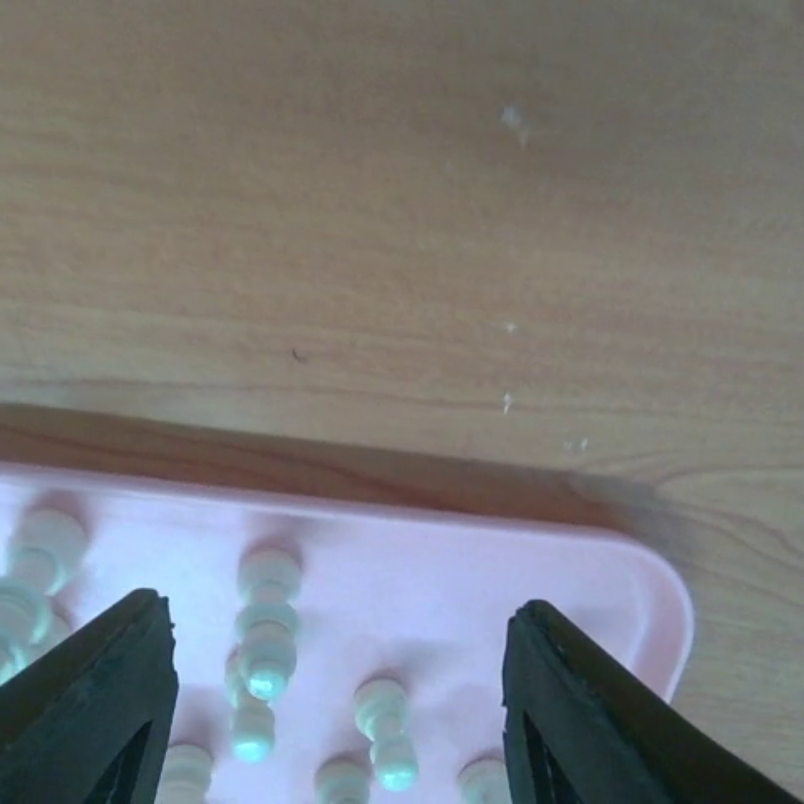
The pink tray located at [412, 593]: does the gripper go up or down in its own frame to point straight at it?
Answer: For pointing at the pink tray located at [412, 593], the required vertical shift in the gripper frame is down.
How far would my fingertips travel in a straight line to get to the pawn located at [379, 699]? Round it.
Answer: The Euclidean distance from the gripper fingertips to the pawn located at [379, 699] is 10 cm.
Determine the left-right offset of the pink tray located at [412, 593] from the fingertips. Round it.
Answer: Measured sideways from the fingers, the position of the pink tray located at [412, 593] is 2 cm to the right.
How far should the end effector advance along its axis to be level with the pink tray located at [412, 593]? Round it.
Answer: The fingertips would draw level with the pink tray located at [412, 593] after a forward move of 7 cm.
